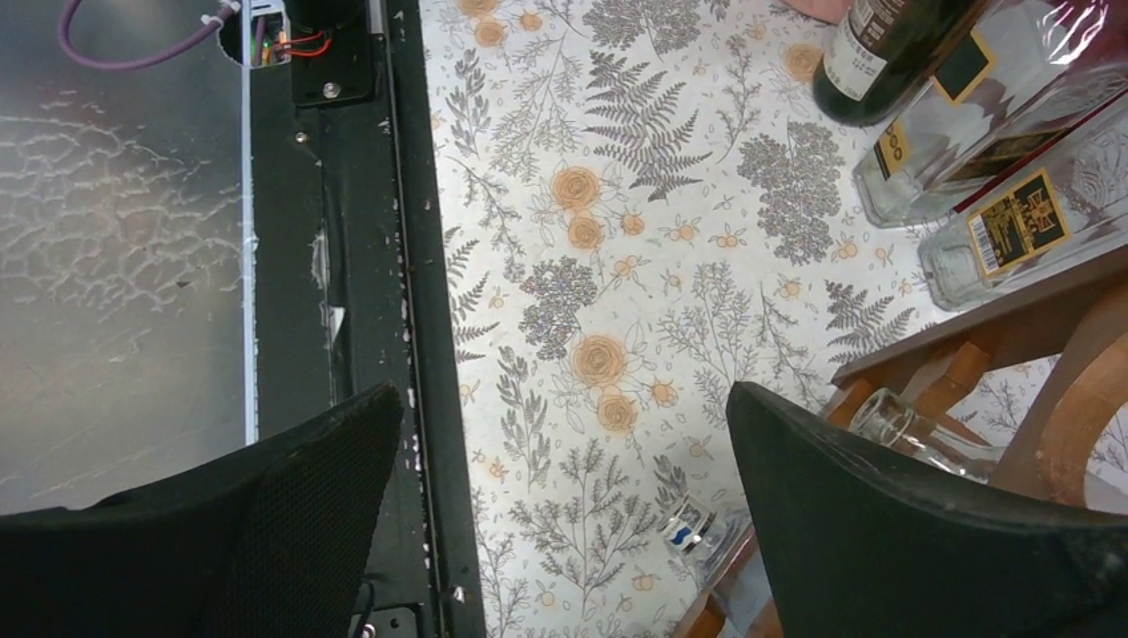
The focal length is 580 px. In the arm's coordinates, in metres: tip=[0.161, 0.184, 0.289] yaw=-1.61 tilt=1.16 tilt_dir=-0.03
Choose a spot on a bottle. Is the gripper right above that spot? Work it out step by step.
Bottle: at (1035, 67)
Going straight down, the gripper lands at: (577, 459)
Error right in the picture: about 0.240 m
Error up in the picture: about 0.187 m
Picture right, in the arm's axes = (cos(yaw), sin(yaw)) = (cos(-1.61), sin(-1.61)) = (-0.039, -0.999)
Picture up, in the arm's axes = (-sin(yaw), cos(yaw)) = (0.999, -0.039)
Move = error right * picture right + error up * picture up = 0.240 * (-0.039, -0.999) + 0.187 * (0.999, -0.039) = (0.177, -0.247) m
Target = tip + move = (0.161, 0.184) + (0.177, -0.247) = (0.338, -0.063) m
Length of the move = sqrt(0.177^2 + (-0.247)^2) = 0.304 m
Lined up (within 0.02 m)? 0.304 >= 0.02, so no
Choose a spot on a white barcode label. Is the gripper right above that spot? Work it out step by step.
White barcode label: at (985, 246)
Going straight down, the gripper lands at: (577, 459)
Error right in the picture: about 0.277 m
Error up in the picture: about 0.134 m
Picture right, in the arm's axes = (cos(yaw), sin(yaw)) = (cos(-1.61), sin(-1.61)) = (-0.039, -0.999)
Picture up, in the arm's axes = (-sin(yaw), cos(yaw)) = (0.999, -0.039)
Move = error right * picture right + error up * picture up = 0.277 * (-0.039, -0.999) + 0.134 * (0.999, -0.039) = (0.123, -0.282) m
Target = tip + move = (0.161, 0.184) + (0.123, -0.282) = (0.284, -0.098) m
Length of the move = sqrt(0.123^2 + (-0.282)^2) = 0.308 m
Lined up (within 0.02 m)? 0.308 >= 0.02, so no
